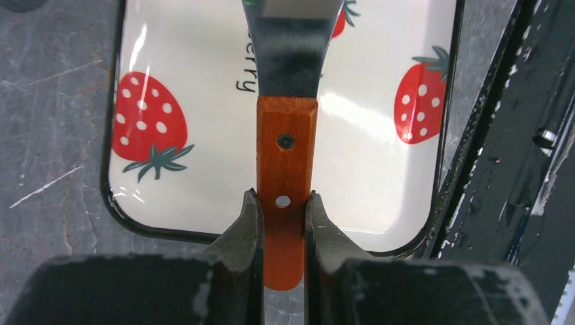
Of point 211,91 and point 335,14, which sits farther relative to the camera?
point 211,91

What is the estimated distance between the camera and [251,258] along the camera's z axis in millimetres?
72

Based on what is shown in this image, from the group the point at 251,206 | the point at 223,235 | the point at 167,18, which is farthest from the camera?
the point at 167,18

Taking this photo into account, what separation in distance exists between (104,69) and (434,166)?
0.284 m

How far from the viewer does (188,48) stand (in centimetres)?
23.8

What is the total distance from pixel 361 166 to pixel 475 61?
0.437 ft

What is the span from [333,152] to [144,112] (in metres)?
0.158

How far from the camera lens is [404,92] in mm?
244

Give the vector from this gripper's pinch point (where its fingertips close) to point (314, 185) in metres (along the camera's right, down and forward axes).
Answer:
(0.021, 0.000, 0.096)

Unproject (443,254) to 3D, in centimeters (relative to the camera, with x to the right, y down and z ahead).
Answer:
(13.1, 7.8, 25.3)

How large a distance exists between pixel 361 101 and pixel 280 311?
19.0 centimetres

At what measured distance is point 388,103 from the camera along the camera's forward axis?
0.244m

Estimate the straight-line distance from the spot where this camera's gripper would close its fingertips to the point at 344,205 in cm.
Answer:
10.8

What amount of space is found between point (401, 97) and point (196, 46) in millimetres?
174

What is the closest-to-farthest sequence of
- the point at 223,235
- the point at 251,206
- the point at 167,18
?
the point at 223,235 → the point at 251,206 → the point at 167,18

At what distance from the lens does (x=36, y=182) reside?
242 millimetres

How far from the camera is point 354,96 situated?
0.243m

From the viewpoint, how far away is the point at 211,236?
23.6cm

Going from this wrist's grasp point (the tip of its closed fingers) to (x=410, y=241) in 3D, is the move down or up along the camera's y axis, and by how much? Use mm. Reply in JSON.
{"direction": "down", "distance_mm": 45}

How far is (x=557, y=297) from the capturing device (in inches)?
9.94

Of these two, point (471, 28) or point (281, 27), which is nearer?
point (281, 27)

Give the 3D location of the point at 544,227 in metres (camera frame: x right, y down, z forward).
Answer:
(0.217, 0.055, 0.250)

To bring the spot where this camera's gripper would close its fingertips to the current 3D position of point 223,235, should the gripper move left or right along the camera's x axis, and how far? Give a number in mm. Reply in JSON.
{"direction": "left", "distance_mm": 19}

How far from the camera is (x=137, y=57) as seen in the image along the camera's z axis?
23.7 centimetres

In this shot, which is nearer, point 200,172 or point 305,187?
point 305,187

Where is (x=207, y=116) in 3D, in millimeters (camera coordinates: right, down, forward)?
(-69, -39, 240)

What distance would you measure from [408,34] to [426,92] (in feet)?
0.167
